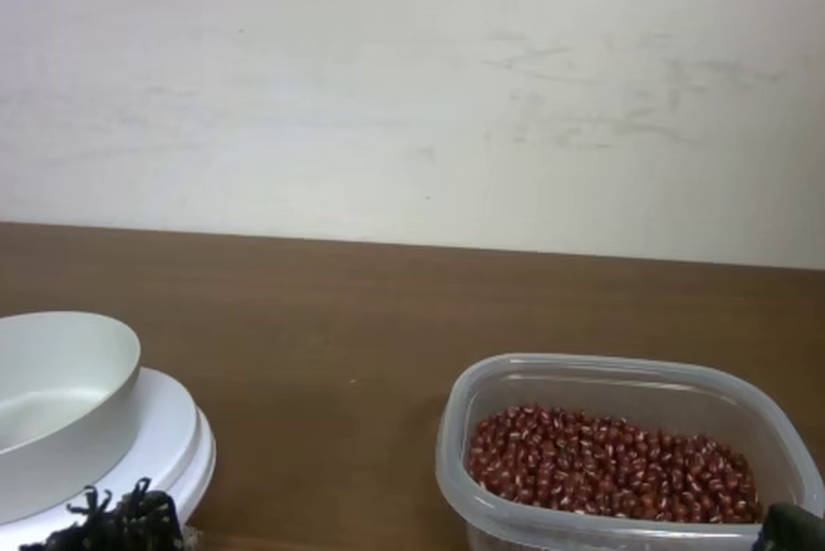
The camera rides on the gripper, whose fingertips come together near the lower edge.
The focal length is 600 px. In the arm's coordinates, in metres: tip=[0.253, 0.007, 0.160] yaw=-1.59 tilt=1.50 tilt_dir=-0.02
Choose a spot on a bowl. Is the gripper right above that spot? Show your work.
Bowl: pixel (13, 420)
Where the gripper would land: below the picture
Gap right in the picture ≈ -0.239 m
Gap up in the picture ≈ 0.171 m
Picture right, in the arm's axes = (cos(yaw), sin(yaw)) = (cos(-1.59), sin(-1.59)) = (-0.019, -1.000)
Picture up, in the arm's axes = (-sin(yaw), cos(yaw)) = (1.000, -0.019)
Move = gap right · picture right + gap up · picture up = -0.239 · (-0.019, -1.000) + 0.171 · (1.000, -0.019) = (0.176, 0.236) m
New position = tip + move = (0.253, 0.007) + (0.176, 0.236) = (0.429, 0.243) m
Length of the move = √(0.176² + 0.236²) = 0.294 m
Lined up (within 0.02 m)? 0.294 ≥ 0.02, so no
